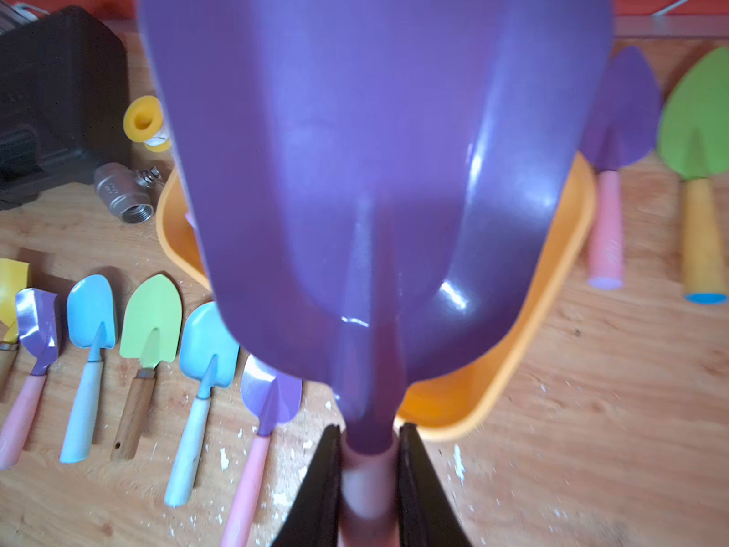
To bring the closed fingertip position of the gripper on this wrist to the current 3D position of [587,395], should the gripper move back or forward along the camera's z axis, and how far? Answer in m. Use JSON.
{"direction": "forward", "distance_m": 0.184}

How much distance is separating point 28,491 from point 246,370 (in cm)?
34.6

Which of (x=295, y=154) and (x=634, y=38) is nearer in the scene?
(x=295, y=154)

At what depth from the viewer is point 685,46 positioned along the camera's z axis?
0.28 meters

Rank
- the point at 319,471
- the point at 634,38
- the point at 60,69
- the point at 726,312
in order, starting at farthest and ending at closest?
1. the point at 60,69
2. the point at 634,38
3. the point at 726,312
4. the point at 319,471

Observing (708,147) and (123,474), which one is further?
(123,474)

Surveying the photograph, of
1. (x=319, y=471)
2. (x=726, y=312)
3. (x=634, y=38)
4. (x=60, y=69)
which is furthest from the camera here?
(x=60, y=69)

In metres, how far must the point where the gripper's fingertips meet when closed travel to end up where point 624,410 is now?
0.30

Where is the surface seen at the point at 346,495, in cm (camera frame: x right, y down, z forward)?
(-0.4, 4.5, 6.8)

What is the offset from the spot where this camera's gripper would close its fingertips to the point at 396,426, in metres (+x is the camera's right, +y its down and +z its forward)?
(0.023, 0.062, 0.145)

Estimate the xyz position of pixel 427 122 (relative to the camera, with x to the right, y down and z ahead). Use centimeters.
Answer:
(1.6, -3.5, 7.5)

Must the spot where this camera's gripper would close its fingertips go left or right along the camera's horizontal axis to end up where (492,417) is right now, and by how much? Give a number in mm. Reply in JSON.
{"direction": "right", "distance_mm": 121}

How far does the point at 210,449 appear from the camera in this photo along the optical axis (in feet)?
1.17

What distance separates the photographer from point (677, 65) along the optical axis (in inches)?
11.16

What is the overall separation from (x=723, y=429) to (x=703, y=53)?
31.9cm

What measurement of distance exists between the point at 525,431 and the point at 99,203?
1.890ft

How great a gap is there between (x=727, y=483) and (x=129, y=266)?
648 mm

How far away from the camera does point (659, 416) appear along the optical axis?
0.27 meters

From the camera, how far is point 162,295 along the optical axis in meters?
0.38

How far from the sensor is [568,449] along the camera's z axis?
28.0 cm

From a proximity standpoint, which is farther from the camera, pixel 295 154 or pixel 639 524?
pixel 639 524

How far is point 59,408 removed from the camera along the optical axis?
1.340ft

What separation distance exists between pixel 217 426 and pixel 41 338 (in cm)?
26.5

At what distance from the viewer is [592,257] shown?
262 mm

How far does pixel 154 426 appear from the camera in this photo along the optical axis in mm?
377

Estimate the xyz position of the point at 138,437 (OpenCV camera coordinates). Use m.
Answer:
(-0.257, 0.175, 0.359)

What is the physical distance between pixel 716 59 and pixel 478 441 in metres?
0.39
